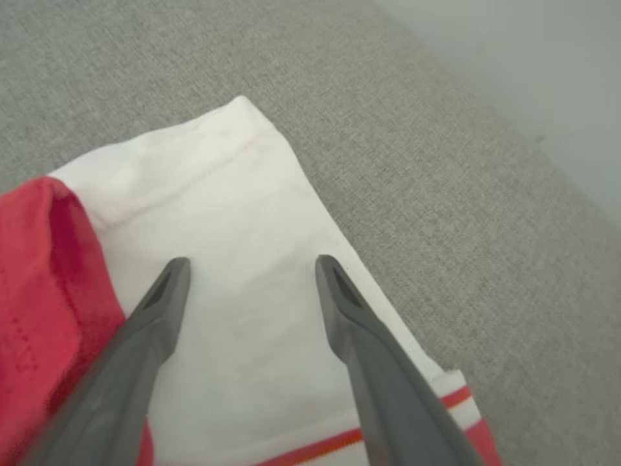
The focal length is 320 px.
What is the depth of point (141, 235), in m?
0.11
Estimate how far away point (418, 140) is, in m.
0.13
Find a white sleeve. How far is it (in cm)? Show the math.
Location: (239, 213)
Endpoints: (200, 116), (317, 443)
Size in the image = √((317 - 200)² + (443 - 116)²) = 347 px
True size ≈ 12.0 cm
Depth = focal length · true size / size in the image = 320 · 12.0 / 347 = 11.1 cm
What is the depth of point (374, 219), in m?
0.12
